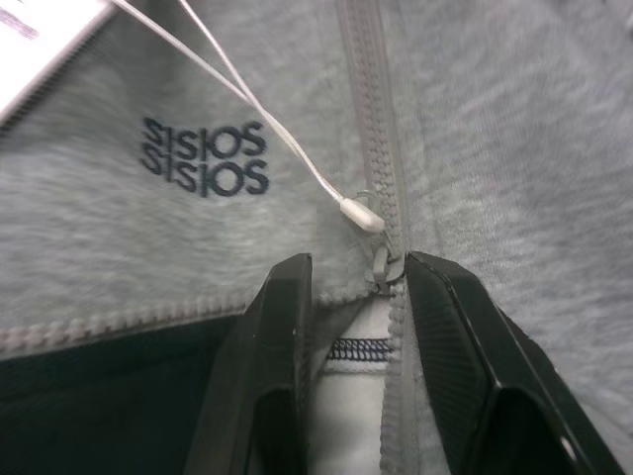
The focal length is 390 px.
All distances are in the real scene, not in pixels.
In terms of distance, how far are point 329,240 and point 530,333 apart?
0.052m

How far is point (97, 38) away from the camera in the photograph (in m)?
0.100

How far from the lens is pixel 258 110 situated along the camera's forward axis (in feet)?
0.360

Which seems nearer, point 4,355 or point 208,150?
point 4,355

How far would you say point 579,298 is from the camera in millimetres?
87

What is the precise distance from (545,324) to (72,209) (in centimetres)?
10.5

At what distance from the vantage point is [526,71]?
99 millimetres

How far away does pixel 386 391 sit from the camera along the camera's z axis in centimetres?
9.0

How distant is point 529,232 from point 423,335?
3.6 centimetres

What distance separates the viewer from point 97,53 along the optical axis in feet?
0.318

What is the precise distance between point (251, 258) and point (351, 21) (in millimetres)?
76

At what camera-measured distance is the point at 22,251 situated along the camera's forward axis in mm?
72

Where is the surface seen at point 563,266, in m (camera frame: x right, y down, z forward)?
(0.057, 0.006, 0.089)

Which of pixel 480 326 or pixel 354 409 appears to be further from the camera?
pixel 354 409

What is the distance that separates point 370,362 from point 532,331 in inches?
1.49

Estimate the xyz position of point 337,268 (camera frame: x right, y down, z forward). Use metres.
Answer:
(0.005, 0.008, 0.100)

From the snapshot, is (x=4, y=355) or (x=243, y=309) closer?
(x=4, y=355)

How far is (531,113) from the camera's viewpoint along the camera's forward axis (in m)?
0.097

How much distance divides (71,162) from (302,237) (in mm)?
55

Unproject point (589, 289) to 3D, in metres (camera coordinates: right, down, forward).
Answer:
(0.062, 0.011, 0.087)

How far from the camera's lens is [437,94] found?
0.105 metres
